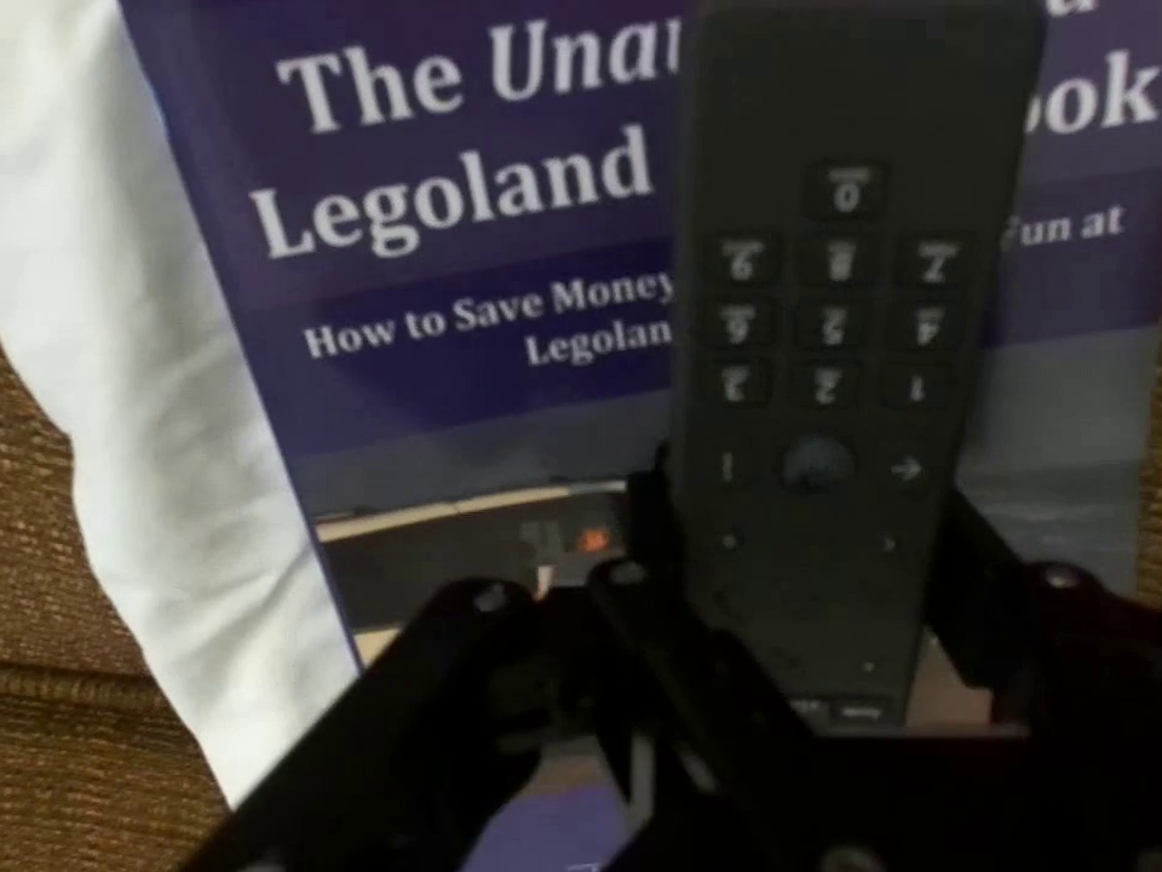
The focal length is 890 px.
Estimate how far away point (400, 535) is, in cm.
16.5
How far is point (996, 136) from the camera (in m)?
0.116
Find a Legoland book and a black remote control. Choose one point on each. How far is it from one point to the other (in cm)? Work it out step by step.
Legoland book: at (446, 241), depth ≈ 14.3 cm
Black remote control: at (835, 362), depth ≈ 13.1 cm
Difference in the image plane ≈ 6.3 cm
Depth difference = 14.3 − 13.1 = 1.2 cm
Distance = √(difference in the image plane² + depth difference²) = √(6.3² + 1.2²) = 6.4 cm
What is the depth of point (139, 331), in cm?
14.6
